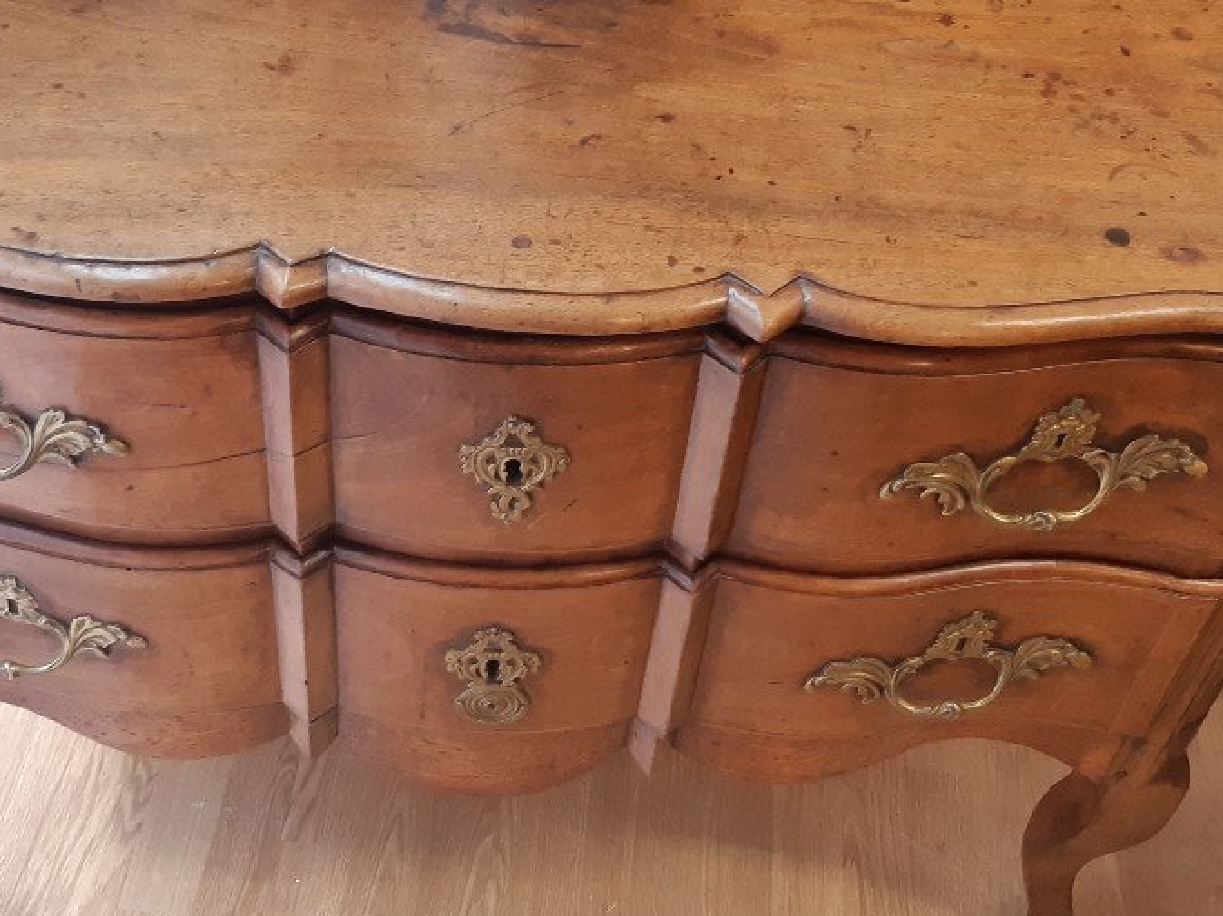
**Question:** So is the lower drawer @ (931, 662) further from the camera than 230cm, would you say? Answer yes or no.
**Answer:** no

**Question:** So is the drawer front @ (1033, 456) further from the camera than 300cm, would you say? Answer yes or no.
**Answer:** no

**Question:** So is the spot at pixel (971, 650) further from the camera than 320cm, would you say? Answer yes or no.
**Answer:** no

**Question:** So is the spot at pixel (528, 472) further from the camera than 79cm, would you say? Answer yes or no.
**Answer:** yes

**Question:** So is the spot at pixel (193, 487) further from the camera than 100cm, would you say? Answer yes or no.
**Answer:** yes

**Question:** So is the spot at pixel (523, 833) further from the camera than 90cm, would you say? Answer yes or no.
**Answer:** yes

